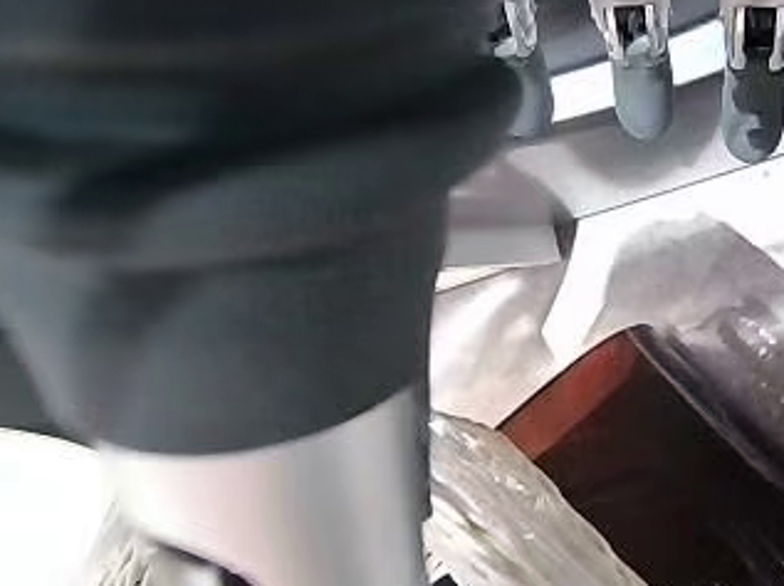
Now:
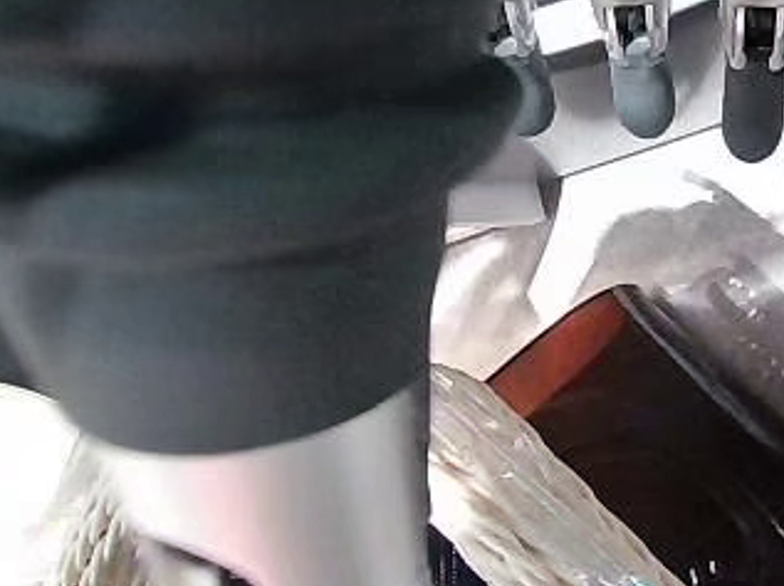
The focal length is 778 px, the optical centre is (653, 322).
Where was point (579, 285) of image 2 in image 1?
[593, 325]
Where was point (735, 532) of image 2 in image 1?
[740, 569]
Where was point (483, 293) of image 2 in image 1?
[498, 330]
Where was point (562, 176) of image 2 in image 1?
[577, 218]
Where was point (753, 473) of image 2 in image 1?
[764, 513]
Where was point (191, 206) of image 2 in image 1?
on the gripper
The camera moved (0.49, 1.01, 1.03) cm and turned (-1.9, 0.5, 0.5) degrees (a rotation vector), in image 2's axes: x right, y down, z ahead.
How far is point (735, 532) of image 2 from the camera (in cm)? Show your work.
In image 1: (740, 569)
Lens distortion: small
With the camera's turn undone = (740, 569) rotated by (1.9, -0.5, -0.5) degrees = (734, 540)
Shift in y = 540 - 532 = 8 px, too small to triangulate
Estimated depth: about 50.4 cm
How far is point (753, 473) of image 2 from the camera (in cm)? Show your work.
In image 1: (764, 513)
Lens distortion: small
With the camera's turn undone = (764, 513) rotated by (1.9, -0.5, -0.5) degrees = (758, 485)
Shift in y = 485 - 473 = 12 px
Pixels from centre = 485 - 322 = 163 px
Depth = (focal length * move down - pixels from centre * move ahead) / shift = (778 * 1.01 - 163 * 1.03) / 12 = (785.78 - 167.89) / 12 = 617.89 / 12 = 51.5 cm
